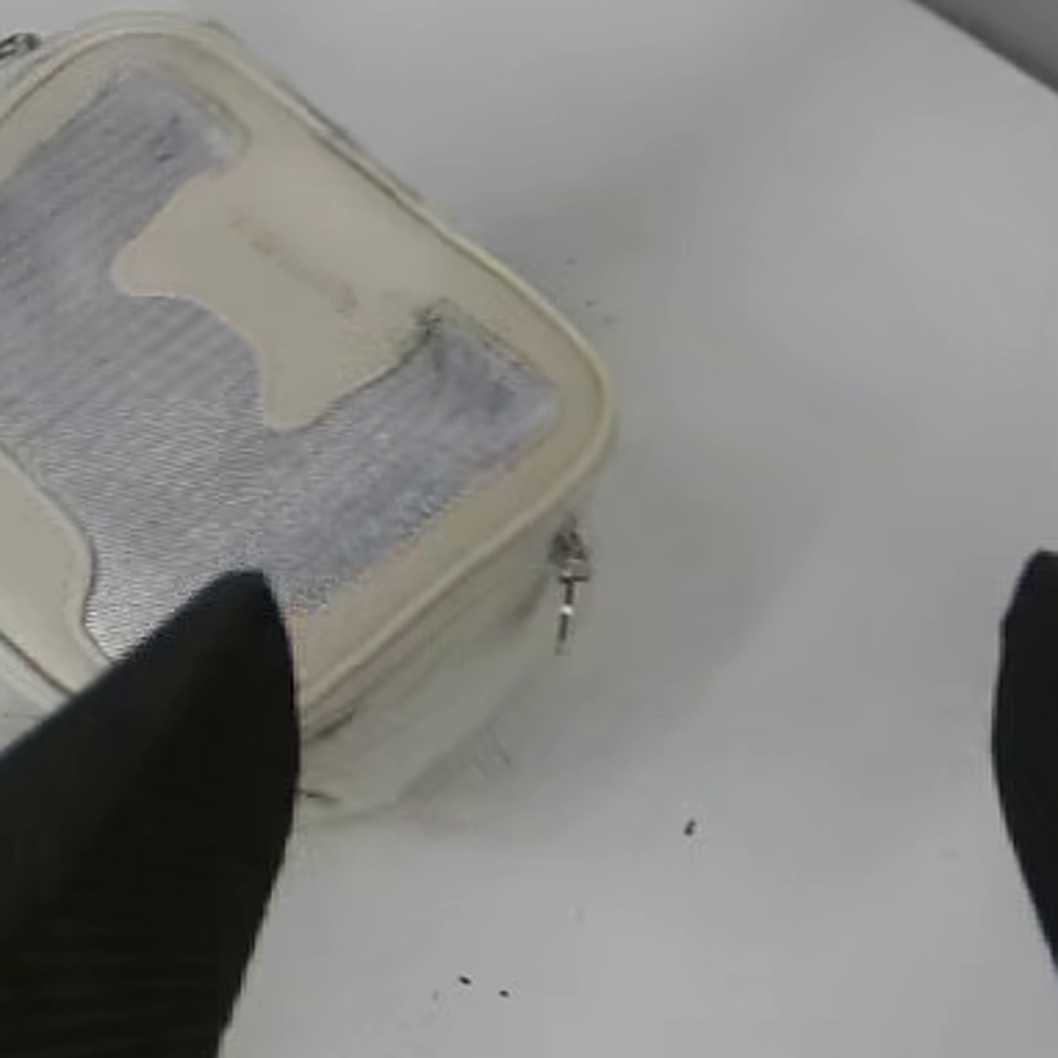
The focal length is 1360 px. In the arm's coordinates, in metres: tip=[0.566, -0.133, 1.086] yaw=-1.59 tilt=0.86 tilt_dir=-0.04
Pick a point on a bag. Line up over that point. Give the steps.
Bag: at (195, 333)
Where the gripper would land: (609, 915)
Error right in the picture ≈ -0.100 m
Error up in the picture ≈ 0.122 m
Picture right, in the arm's axes = (cos(yaw), sin(yaw)) = (cos(-1.59), sin(-1.59)) = (-0.019, -1.000)
Picture up, in the arm's axes = (-sin(yaw), cos(yaw)) = (1.000, -0.019)
Move = error right × picture right + error up × picture up = -0.100 × (-0.019, -1.000) + 0.122 × (1.000, -0.019) = (0.124, 0.098) m
Goal = tip + move = (0.566, -0.133) + (0.124, 0.098) = (0.690, -0.035) m
Distance to move = √(0.124² + 0.098²) = 0.158 m
Lined up before moving (within 0.02 m)? 0.158 ≥ 0.02, so no
